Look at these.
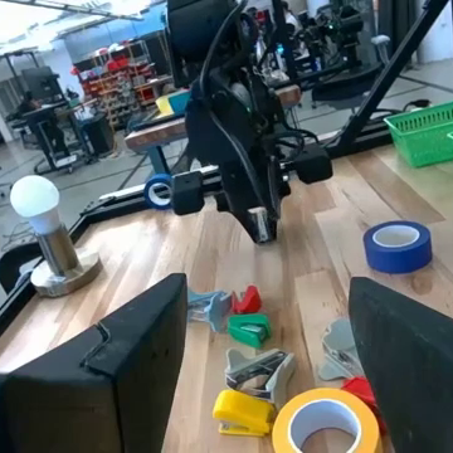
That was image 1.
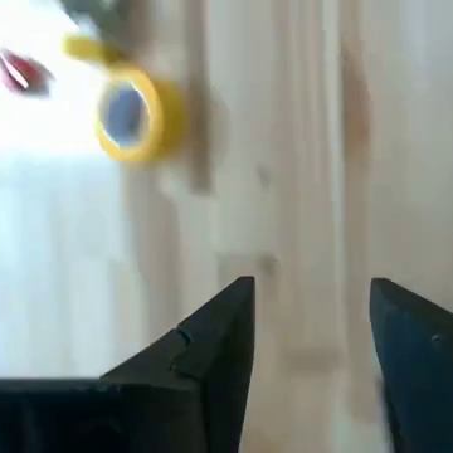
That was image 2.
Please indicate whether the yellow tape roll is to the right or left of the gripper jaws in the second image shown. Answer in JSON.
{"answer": "left"}
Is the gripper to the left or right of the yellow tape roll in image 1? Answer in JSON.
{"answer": "left"}
